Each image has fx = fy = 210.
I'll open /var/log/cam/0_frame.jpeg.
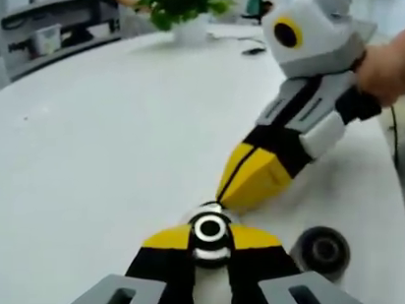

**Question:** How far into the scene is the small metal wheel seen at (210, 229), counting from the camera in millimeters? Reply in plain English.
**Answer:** The small metal wheel seen at (210, 229) sits about 128 millimetres away.

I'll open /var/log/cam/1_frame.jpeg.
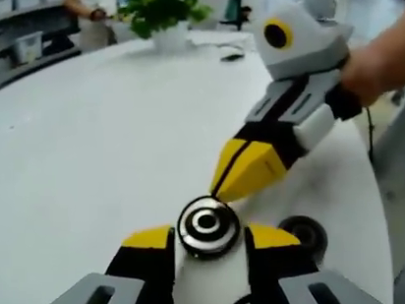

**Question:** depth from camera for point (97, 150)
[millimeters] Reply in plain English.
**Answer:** 241 millimetres.

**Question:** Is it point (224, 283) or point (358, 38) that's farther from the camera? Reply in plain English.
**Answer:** That would be point (358, 38).

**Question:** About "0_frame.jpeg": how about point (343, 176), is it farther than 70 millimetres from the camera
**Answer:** Yes

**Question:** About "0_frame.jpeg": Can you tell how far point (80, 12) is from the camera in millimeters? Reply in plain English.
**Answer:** It's 1851 millimetres away.

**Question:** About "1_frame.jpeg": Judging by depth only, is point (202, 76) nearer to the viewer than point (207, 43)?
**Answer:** Yes

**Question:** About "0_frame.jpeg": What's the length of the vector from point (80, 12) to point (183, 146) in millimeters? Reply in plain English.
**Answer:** 2809 millimetres or so.

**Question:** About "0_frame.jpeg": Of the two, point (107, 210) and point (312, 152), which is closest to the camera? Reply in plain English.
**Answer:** Point (312, 152) is in front.

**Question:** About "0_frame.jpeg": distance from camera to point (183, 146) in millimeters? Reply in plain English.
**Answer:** Roughly 229 millimetres.

